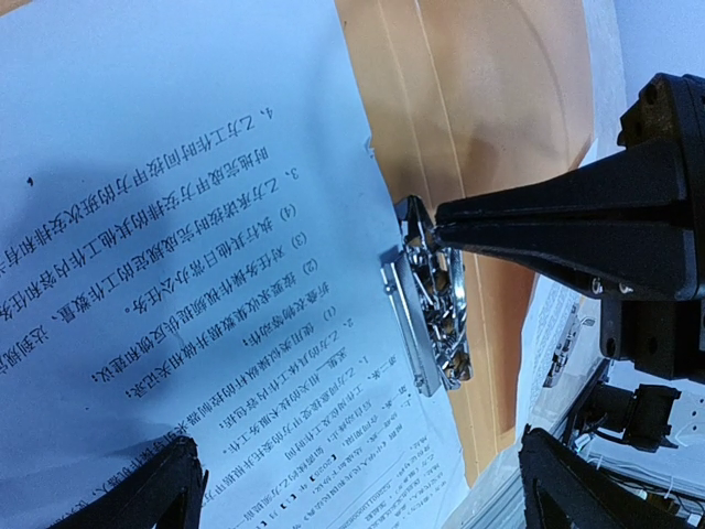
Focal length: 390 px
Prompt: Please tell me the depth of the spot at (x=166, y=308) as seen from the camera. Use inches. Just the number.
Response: 3.5

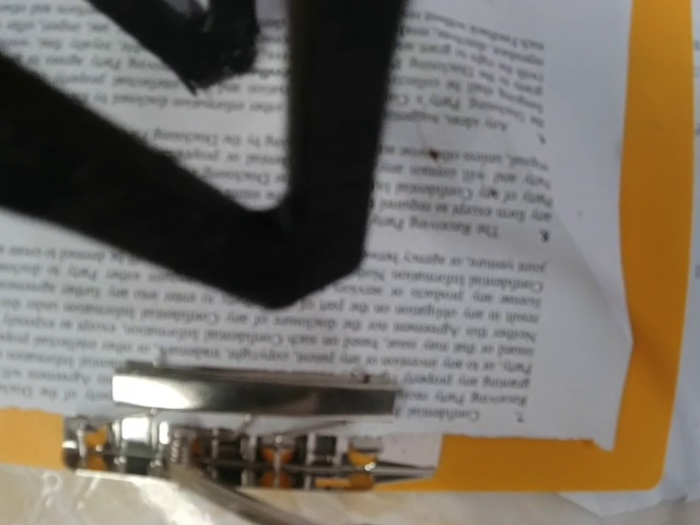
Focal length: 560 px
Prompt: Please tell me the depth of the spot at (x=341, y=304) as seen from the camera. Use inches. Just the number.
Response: 5.2

